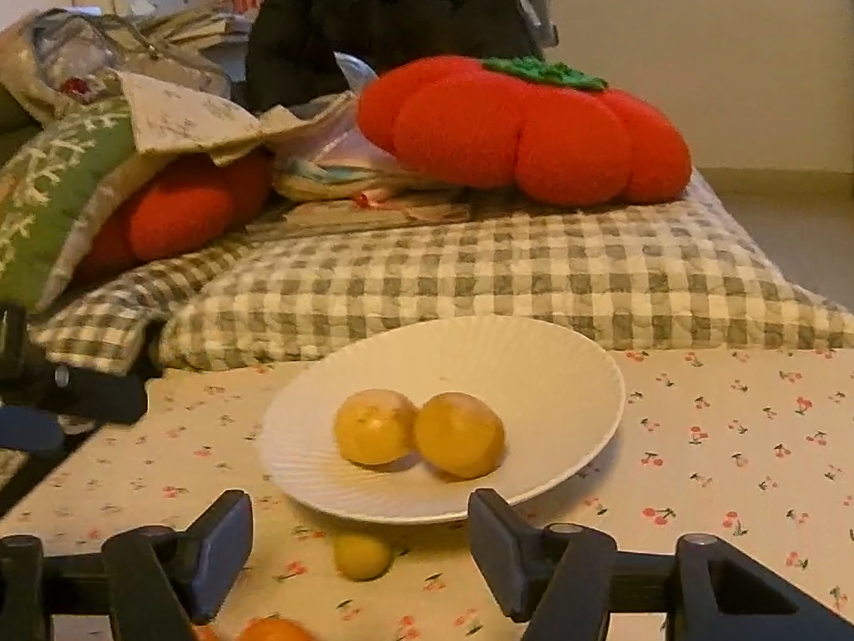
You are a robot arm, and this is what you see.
Operator: Would the small yellow fruit at pixel (457,434) turn out too wide for fingers spreading to 3 cm? Return a boolean.
Robot: True
Operator: From the white ribbed plate at pixel (550,382) to the small yellow fruit at pixel (457,434): what is the 3D move in camera-relative left/right, up/down and forward/back? Measure in cm.
Robot: left by 6.8; down by 2.5; back by 5.4
